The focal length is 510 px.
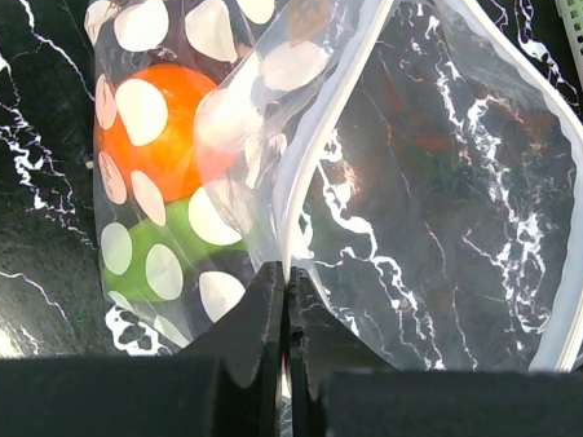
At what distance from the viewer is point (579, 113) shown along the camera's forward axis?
44.1cm

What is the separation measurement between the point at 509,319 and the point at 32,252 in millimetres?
376

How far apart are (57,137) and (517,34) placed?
1.190 ft

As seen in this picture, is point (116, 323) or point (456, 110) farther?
point (456, 110)

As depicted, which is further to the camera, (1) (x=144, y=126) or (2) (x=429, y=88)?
(2) (x=429, y=88)

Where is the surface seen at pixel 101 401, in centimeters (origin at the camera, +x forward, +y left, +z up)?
(3.3, 1.2, -1.2)

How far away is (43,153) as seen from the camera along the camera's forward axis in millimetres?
297

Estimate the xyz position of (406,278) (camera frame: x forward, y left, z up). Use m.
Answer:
(0.394, -0.090, -0.047)

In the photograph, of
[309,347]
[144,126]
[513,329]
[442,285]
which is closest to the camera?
[309,347]

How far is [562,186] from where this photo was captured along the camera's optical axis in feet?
1.46

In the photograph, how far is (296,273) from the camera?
0.13m

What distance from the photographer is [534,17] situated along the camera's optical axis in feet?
1.37

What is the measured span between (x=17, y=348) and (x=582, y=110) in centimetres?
47.8

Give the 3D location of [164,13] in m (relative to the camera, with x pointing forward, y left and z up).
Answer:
(0.238, 0.060, 0.098)

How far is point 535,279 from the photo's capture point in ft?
1.45

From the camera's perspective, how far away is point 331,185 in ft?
1.20

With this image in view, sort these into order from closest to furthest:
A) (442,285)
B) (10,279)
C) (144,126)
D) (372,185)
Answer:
(144,126), (10,279), (372,185), (442,285)

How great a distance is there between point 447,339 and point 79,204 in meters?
0.30

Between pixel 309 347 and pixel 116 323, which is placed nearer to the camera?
pixel 309 347

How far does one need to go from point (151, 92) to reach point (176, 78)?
13mm

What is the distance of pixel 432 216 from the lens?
1.310ft

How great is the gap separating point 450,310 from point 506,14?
24.7cm

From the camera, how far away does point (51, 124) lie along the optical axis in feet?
0.98
